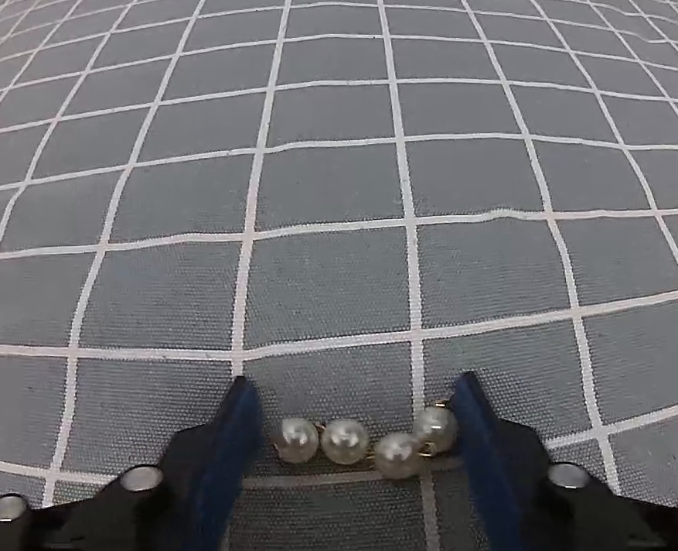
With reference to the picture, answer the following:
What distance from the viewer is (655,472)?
102 millimetres

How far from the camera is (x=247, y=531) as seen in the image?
0.099 meters

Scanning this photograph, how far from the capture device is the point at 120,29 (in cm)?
22.0

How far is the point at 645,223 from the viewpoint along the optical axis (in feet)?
0.483

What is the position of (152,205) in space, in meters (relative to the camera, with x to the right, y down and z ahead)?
(-0.063, -0.024, 0.152)

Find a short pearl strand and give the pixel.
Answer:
[343,440]

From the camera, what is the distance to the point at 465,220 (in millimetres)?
147

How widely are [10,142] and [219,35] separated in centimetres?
11.4

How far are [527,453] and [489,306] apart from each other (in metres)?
0.055

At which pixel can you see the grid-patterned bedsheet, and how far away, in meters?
(327, 117), 0.174 meters

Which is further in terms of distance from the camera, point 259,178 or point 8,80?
point 8,80

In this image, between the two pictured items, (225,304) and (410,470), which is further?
(225,304)

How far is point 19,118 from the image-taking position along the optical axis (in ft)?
0.600

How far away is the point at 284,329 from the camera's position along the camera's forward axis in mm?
128

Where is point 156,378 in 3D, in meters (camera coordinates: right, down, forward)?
(-0.049, 0.027, 0.119)

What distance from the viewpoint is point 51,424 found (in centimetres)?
11.1

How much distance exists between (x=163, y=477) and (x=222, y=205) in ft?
0.314

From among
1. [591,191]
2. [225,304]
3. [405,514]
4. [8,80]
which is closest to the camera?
[405,514]

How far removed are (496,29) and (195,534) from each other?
0.253 meters
